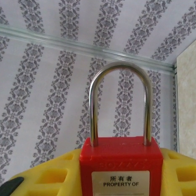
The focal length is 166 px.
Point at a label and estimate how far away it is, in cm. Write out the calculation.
Location: (120, 181)
Endpoints: (92, 183), (149, 183)
Size in the image = 149 - 92 = 57 px
Actual size ≈ 2.7 cm
Depth = focal length · actual size / size in the image = 166 · 2.7 / 57 = 7.9 cm
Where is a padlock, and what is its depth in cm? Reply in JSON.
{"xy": [120, 158], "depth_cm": 7.5}
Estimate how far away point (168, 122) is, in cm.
72.3
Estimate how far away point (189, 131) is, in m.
0.569
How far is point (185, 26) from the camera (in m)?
0.576
